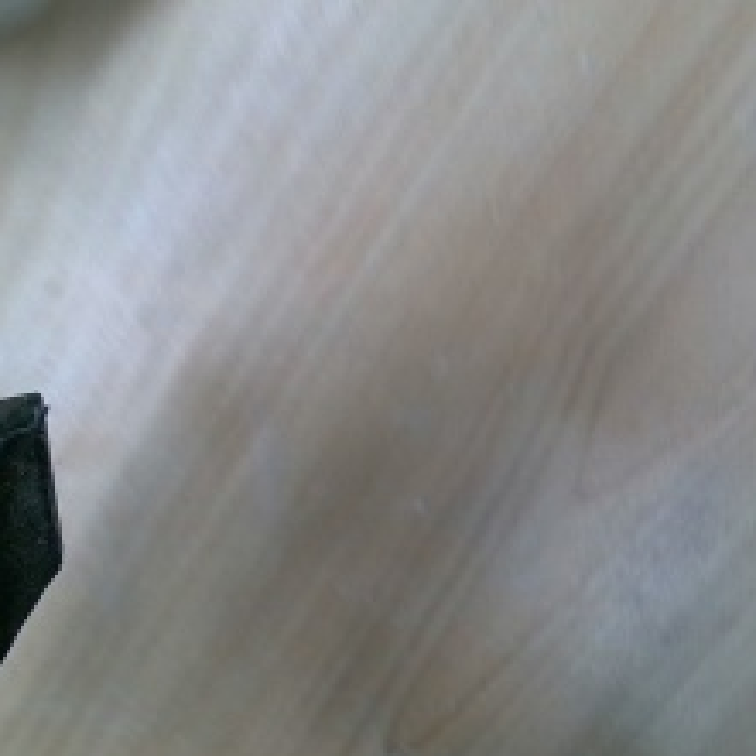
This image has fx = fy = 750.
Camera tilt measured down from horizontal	83°
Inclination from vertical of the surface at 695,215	90°
